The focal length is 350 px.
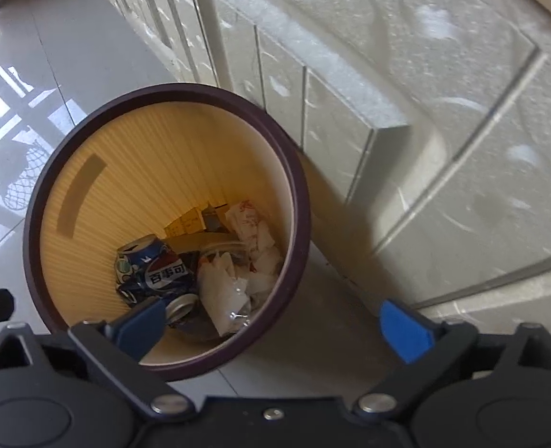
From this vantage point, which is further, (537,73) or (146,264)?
(146,264)

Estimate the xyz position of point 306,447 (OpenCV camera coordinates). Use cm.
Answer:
(0.5, 3.5, 4.7)

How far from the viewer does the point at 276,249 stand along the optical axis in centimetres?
42.8

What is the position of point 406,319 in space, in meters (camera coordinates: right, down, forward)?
(0.043, 0.031, 0.107)

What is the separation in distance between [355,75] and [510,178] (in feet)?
0.266

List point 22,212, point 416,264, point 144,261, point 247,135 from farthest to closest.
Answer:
1. point 22,212
2. point 144,261
3. point 247,135
4. point 416,264

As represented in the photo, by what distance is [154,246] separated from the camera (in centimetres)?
38.0

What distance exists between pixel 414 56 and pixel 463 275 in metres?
0.120

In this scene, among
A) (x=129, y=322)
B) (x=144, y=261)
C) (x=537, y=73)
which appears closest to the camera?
(x=537, y=73)

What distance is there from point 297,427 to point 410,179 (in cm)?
14.1

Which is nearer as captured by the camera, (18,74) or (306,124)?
(306,124)

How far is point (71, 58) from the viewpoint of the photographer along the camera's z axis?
66.7cm

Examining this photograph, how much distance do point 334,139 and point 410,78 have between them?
92 millimetres

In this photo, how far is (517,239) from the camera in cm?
11.6

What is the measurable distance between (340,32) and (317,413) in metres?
0.139

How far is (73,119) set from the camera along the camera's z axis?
0.608m

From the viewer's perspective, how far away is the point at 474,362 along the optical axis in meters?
0.078

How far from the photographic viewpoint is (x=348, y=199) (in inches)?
9.94

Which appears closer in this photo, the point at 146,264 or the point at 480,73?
the point at 480,73

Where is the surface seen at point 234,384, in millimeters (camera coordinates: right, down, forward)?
(-56, 218, 444)

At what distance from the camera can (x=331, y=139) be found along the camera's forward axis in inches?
8.35

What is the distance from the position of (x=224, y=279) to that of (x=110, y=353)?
0.322 metres

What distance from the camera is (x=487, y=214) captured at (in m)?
0.125
